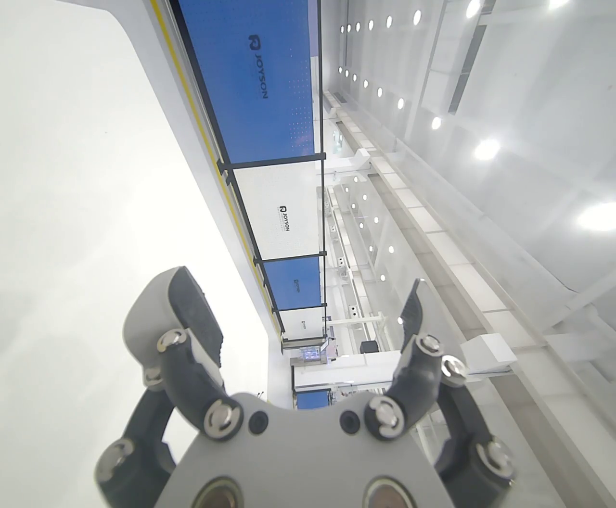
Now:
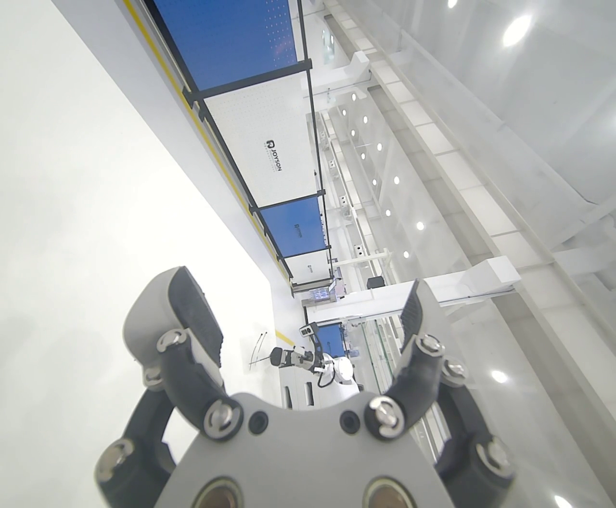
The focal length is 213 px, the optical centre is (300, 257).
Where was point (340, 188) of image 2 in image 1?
[338, 250]
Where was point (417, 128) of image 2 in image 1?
[409, 209]
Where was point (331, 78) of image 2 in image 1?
[338, 164]
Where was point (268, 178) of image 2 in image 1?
[276, 236]
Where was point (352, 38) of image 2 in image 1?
[357, 139]
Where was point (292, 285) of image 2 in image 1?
[283, 341]
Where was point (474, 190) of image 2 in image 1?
[463, 267]
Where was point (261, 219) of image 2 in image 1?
[262, 270]
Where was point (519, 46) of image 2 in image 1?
[491, 161]
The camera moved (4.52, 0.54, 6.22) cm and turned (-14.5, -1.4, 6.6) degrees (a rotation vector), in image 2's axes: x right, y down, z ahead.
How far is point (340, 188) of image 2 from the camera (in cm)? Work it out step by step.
Match in image 1: (338, 250)
Lens distortion: small
Without the rotation = (338, 250) rotated by (14.5, 1.4, -6.6) degrees = (341, 189)
Disparity in x = 341 − 340 = 1 px, too small to triangulate
Depth by eye ≈ 504.7 cm
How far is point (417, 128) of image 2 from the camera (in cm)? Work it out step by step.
Match in image 1: (409, 209)
Lens distortion: small
Without the rotation = (409, 209) rotated by (14.5, 1.4, -6.6) degrees = (417, 132)
Disparity in y = 132 − 128 = 4 px, too small to triangulate
Depth by eye ≈ 398.9 cm
